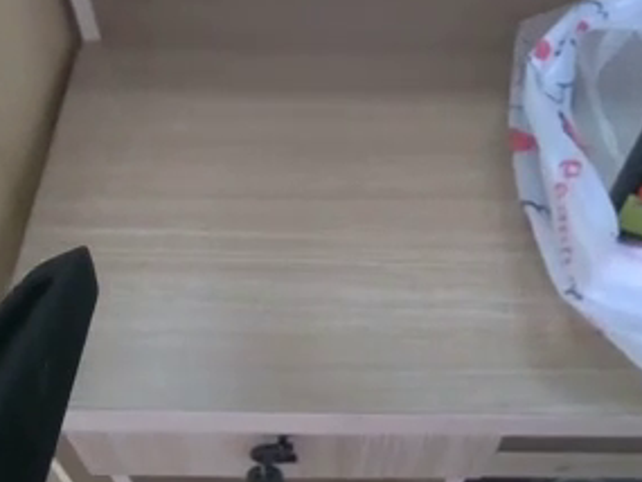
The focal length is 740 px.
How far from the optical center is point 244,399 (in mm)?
411

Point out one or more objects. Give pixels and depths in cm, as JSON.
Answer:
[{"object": "bag", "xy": [555, 165], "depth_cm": 43.9}]

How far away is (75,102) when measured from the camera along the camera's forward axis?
1.820ft

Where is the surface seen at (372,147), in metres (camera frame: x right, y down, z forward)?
(0.037, -0.065, 0.536)

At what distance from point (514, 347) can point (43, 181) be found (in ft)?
1.073

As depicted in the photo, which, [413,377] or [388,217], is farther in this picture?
[388,217]

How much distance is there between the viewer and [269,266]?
0.468 metres

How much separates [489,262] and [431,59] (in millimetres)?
199

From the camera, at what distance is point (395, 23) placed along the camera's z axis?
626mm

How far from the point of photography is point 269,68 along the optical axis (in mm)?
586

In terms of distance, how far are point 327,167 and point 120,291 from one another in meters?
0.166

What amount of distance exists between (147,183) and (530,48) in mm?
295

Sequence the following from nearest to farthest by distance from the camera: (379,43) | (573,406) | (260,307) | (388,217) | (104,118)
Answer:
(573,406)
(260,307)
(388,217)
(104,118)
(379,43)

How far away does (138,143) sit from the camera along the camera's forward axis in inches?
20.90

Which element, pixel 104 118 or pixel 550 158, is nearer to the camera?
pixel 550 158

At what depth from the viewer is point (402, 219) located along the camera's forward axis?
1.628ft

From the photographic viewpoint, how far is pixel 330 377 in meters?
0.422

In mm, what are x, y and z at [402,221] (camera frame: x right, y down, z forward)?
(54, -11, 495)
